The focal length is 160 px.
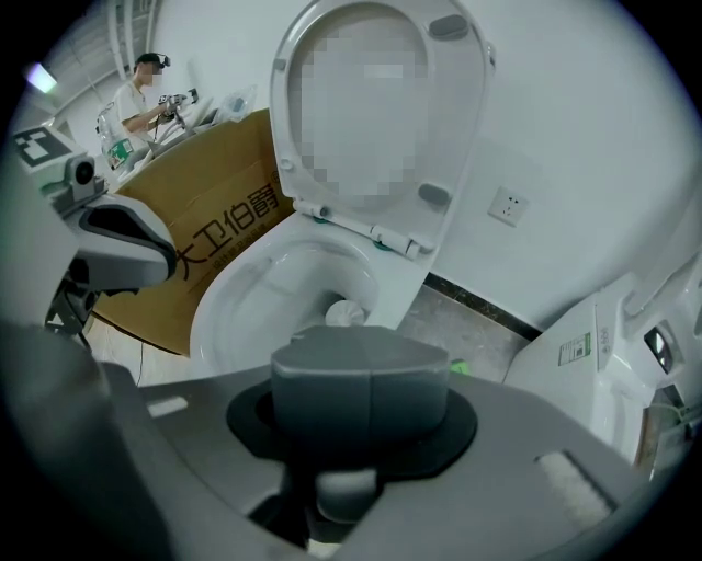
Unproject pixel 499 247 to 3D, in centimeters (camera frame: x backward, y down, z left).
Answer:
(-39.4, -8.7, -43.0)

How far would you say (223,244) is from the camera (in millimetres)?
372

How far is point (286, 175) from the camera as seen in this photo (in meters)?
0.319

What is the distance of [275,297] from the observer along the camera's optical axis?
0.408 metres

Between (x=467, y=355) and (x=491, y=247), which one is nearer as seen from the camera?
(x=491, y=247)

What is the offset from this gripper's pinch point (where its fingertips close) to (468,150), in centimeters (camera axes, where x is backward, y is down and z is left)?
(-1.9, -18.3, -12.5)

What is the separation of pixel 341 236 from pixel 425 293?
507mm

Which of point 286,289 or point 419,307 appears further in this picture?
point 419,307

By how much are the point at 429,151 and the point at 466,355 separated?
0.671 metres

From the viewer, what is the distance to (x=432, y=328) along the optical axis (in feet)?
1.961

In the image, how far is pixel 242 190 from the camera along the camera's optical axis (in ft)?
1.156

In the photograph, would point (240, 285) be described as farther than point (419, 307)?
No

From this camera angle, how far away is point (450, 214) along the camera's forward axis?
18.4 centimetres

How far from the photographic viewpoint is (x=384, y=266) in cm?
29.0

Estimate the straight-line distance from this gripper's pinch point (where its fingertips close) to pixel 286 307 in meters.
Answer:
0.367

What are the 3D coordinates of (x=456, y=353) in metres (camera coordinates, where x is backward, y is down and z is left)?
(-0.531, 0.291, -0.385)

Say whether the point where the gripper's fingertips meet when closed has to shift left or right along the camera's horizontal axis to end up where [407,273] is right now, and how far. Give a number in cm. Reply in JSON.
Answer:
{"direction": "right", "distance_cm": 9.8}

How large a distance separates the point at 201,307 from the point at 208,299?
2.2 cm

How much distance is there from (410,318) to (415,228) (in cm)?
48.1

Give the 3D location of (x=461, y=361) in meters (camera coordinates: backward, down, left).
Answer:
(-0.497, 0.307, -0.385)

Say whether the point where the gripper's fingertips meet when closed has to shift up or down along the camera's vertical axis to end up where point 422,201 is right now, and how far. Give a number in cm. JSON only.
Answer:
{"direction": "up", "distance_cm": 15.3}

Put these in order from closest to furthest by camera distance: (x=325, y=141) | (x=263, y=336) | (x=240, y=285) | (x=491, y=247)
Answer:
(x=325, y=141) < (x=240, y=285) < (x=263, y=336) < (x=491, y=247)

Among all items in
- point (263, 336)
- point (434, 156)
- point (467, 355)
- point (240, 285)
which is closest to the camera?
point (434, 156)

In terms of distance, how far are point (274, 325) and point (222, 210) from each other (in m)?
0.326

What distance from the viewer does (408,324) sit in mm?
615

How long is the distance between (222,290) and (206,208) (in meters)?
0.204

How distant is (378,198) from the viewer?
0.240 meters
